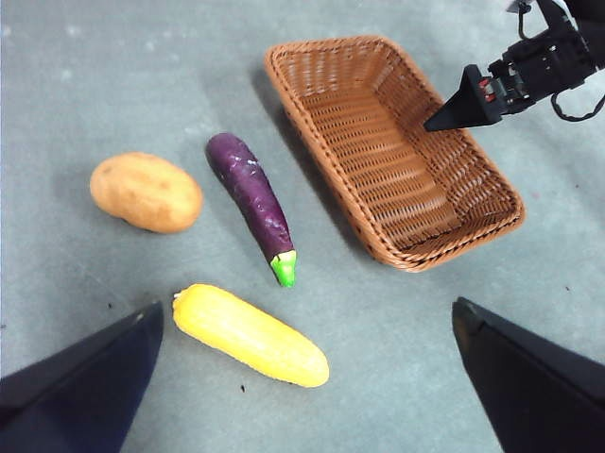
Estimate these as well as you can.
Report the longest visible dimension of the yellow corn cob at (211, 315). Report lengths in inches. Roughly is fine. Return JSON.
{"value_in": 5}
